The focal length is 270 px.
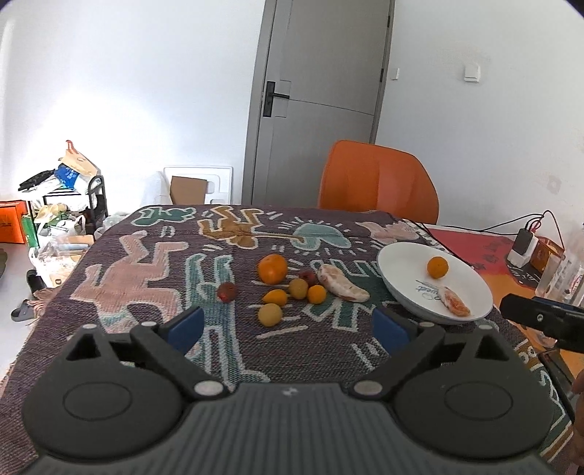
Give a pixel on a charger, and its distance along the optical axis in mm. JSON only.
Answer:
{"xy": [523, 246], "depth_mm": 543}

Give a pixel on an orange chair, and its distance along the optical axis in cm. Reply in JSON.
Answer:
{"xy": [378, 181], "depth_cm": 92.2}

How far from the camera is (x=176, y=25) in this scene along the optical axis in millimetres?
1167

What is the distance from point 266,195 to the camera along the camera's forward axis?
1.826 m

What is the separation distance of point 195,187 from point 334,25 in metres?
1.435

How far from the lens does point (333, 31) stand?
1360 mm

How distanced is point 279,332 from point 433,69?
1526 millimetres

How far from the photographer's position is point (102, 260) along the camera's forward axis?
0.345 metres

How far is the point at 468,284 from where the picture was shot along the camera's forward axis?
1.279ft

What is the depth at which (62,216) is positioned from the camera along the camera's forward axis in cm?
126.5

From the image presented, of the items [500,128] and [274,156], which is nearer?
[500,128]

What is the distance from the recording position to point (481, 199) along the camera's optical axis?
0.925 meters

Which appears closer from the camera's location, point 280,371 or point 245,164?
point 280,371

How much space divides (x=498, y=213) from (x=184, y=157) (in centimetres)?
174.5

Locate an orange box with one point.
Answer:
(13, 221)

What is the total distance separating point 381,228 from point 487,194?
2.294 ft

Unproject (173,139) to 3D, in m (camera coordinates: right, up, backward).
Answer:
(-0.740, 0.668, -1.531)

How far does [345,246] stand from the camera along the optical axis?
495 mm

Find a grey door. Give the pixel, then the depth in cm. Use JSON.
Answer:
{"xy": [321, 91], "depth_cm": 156.3}

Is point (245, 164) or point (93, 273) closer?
point (93, 273)

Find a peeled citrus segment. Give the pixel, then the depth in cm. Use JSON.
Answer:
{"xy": [454, 305], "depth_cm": 34.0}

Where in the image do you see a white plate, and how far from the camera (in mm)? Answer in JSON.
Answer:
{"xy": [402, 263], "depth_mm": 431}

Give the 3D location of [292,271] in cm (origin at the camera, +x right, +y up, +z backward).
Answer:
(0.3, -4.0, -40.2)
